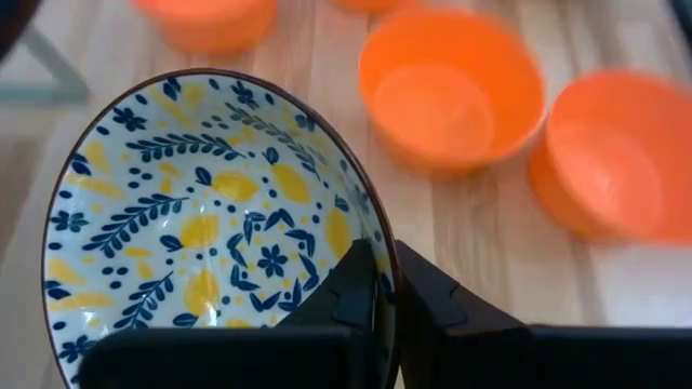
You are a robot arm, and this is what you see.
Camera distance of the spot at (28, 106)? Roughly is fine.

approx. 0.25 m

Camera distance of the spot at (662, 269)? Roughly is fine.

approx. 0.23 m

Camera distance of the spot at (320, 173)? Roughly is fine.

approx. 0.12 m

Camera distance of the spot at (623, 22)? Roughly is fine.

approx. 0.31 m

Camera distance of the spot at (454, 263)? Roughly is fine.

approx. 0.22 m

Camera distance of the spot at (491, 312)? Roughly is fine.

approx. 0.06 m

